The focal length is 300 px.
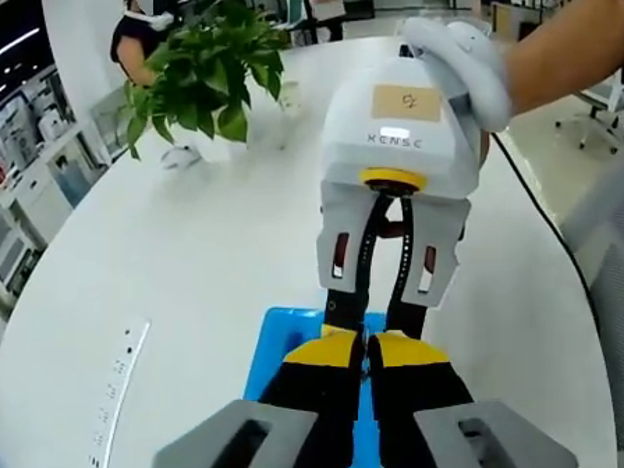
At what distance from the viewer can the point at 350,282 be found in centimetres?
16.8

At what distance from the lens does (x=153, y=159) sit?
761 mm

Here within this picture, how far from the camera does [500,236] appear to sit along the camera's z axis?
33.0cm

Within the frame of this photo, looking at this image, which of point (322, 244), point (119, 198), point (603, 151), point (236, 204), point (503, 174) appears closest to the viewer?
point (322, 244)

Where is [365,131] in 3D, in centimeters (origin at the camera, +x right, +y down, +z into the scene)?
(1.9, -3.7, 9.9)

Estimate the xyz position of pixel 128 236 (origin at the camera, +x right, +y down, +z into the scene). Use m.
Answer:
(-0.386, 0.016, 0.530)

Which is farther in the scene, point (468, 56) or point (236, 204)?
point (236, 204)

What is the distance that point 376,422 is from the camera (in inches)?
9.00

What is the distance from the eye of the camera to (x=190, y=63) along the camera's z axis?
43.1 cm

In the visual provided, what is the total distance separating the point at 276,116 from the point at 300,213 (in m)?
0.407

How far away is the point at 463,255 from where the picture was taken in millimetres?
329

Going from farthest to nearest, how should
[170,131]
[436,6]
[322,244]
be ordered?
[436,6], [170,131], [322,244]

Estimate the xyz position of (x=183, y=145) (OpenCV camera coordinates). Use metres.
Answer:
(-0.317, -0.199, 0.638)

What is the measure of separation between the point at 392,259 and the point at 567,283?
23.0 centimetres

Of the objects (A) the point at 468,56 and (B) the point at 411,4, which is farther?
(B) the point at 411,4

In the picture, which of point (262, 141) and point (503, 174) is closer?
point (503, 174)

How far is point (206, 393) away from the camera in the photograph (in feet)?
0.945

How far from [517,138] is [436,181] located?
205.7 centimetres

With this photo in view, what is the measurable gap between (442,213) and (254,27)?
1.684 ft

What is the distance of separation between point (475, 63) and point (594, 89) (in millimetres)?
2073

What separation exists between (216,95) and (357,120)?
0.472 meters

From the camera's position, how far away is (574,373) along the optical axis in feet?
0.606

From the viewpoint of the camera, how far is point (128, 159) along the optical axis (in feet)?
2.740
